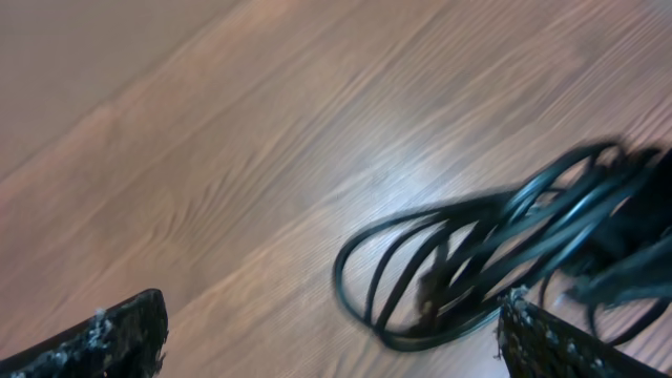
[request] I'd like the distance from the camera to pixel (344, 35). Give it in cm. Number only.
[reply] 51.1
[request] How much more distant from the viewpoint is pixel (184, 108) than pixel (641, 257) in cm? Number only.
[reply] 40.2
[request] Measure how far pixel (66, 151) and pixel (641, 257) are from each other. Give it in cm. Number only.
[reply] 70.4
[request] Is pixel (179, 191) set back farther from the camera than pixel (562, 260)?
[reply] Yes
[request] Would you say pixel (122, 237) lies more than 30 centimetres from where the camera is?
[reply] Yes
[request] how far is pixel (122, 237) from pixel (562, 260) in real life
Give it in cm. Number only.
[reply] 52.7
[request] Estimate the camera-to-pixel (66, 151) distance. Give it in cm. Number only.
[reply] 55.0
